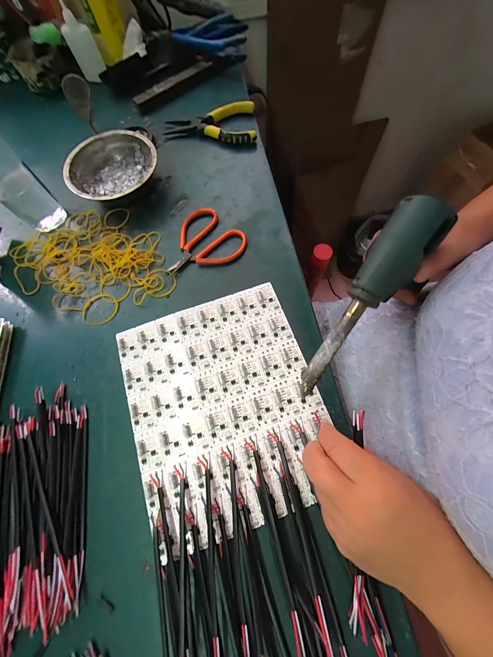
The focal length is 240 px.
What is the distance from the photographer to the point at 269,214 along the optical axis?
1.163ft

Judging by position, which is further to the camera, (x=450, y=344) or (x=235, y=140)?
(x=235, y=140)

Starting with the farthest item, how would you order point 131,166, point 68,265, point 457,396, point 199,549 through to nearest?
1. point 131,166
2. point 68,265
3. point 199,549
4. point 457,396

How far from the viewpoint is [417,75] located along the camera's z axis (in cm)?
55.9

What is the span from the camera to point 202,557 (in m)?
0.224

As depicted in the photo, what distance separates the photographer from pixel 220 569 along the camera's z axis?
0.714 ft

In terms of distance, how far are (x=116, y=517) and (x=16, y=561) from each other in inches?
3.50

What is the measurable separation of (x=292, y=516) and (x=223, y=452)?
0.087 metres

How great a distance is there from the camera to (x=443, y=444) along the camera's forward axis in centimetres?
16.5

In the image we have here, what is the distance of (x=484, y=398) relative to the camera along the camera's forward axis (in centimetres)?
15.2

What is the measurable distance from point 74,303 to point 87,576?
11.25 inches

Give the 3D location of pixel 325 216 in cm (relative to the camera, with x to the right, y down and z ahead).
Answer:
(30.9, -44.3, 96.1)

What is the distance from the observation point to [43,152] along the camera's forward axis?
17.65 inches

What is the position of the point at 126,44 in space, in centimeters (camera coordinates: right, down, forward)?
(-20.6, -48.7, 41.8)

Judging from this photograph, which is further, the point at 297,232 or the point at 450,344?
the point at 297,232

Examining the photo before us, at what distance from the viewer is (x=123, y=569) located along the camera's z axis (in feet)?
0.744

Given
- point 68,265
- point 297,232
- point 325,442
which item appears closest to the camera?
point 325,442

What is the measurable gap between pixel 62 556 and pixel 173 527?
0.324 feet

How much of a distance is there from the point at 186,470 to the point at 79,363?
6.97 inches

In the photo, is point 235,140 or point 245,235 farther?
point 235,140

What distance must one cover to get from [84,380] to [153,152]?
0.316 meters

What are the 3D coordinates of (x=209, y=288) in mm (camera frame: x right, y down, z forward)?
(-48, -52, 318)

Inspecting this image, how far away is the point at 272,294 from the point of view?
1.016ft
